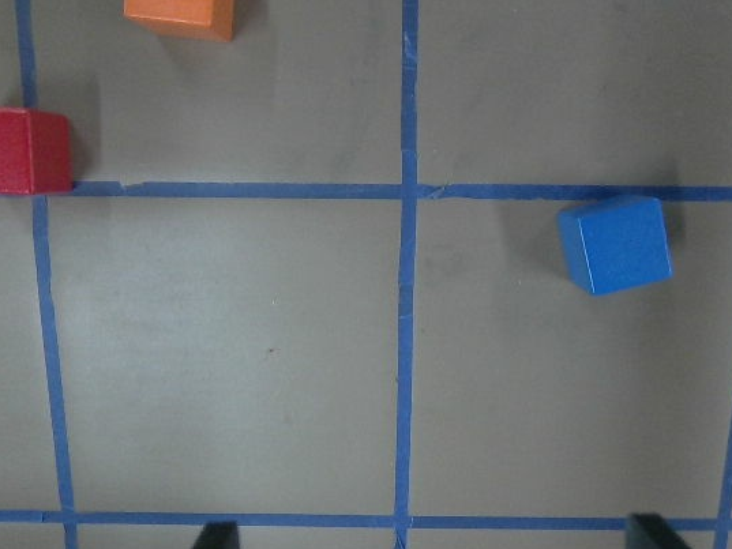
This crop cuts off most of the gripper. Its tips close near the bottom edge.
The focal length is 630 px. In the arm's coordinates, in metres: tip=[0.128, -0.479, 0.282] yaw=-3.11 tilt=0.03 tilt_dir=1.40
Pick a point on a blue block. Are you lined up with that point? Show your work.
Blue block: at (614, 239)
Spot straight below the gripper: (402, 331)
Error right in the picture ~ 0.124 m
Error up in the picture ~ 0.063 m
Picture right, in the arm's axes = (cos(yaw), sin(yaw)) = (cos(-3.11), sin(-3.11)) = (-1.000, -0.032)
Picture up, in the arm's axes = (-sin(yaw), cos(yaw)) = (0.032, -1.000)
Move = error right * picture right + error up * picture up = 0.124 * (-1.000, -0.032) + 0.063 * (0.032, -1.000) = (-0.122, -0.067) m
Goal = tip + move = (0.128, -0.479) + (-0.122, -0.067) = (0.006, -0.546) m
Length of the move = sqrt((-0.122)**2 + (-0.067)**2) = 0.139 m
Lined up (within 0.02 m)? 0.139 >= 0.02, so no
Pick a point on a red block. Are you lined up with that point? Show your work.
Red block: at (4, 150)
Spot straight below the gripper: (402, 331)
Error right in the picture ~ -0.231 m
Error up in the picture ~ 0.122 m
Picture right, in the arm's axes = (cos(yaw), sin(yaw)) = (cos(-3.11), sin(-3.11)) = (-1.000, -0.032)
Picture up, in the arm's axes = (-sin(yaw), cos(yaw)) = (0.032, -1.000)
Move = error right * picture right + error up * picture up = -0.231 * (-1.000, -0.032) + 0.122 * (0.032, -1.000) = (0.235, -0.115) m
Goal = tip + move = (0.128, -0.479) + (0.235, -0.115) = (0.363, -0.594) m
Length of the move = sqrt(0.235**2 + (-0.115)**2) = 0.262 m
Lined up (within 0.02 m)? 0.262 >= 0.02, so no
